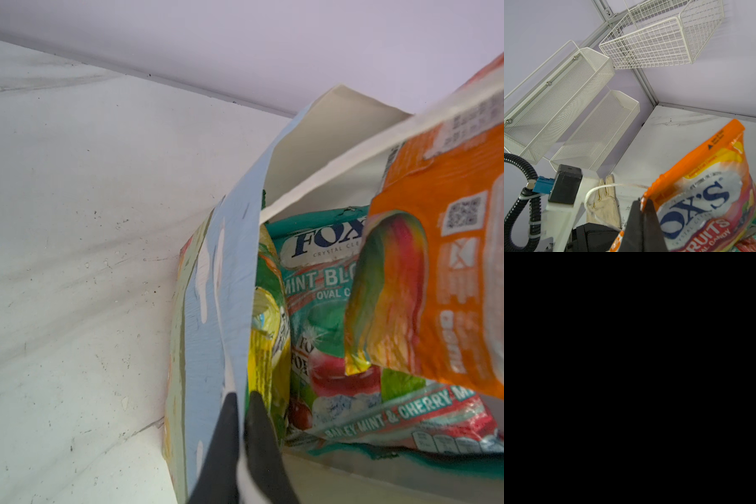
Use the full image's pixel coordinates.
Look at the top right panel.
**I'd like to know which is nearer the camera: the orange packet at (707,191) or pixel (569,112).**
The orange packet at (707,191).

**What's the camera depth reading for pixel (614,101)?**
~62.0 centimetres.

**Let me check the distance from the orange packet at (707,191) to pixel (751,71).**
~43.1 centimetres.

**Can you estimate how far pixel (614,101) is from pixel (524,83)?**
~29.2 centimetres.

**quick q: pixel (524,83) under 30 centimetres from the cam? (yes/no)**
No.

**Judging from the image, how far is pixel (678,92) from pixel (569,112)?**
~45.0 centimetres.

